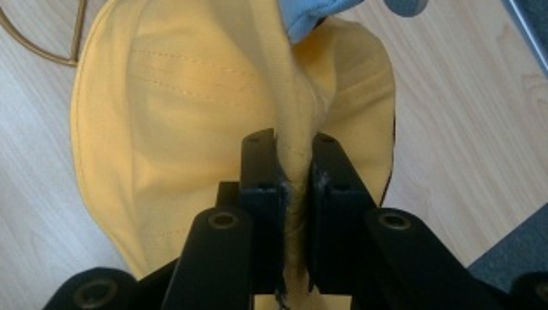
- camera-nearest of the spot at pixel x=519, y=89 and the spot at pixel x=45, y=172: spot at pixel x=45, y=172
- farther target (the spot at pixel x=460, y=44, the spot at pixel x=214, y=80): spot at pixel x=460, y=44
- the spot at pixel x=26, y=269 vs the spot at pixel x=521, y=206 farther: spot at pixel x=521, y=206
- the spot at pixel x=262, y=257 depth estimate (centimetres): 8.1
